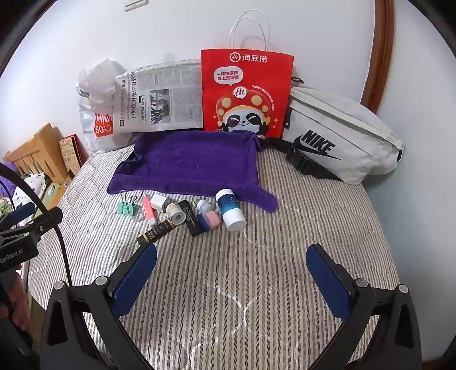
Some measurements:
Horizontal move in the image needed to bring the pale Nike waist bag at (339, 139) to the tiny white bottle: left.
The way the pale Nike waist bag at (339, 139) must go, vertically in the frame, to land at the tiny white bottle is down.
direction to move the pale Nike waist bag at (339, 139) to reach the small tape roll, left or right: left
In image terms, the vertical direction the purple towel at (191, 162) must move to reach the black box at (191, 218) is down.
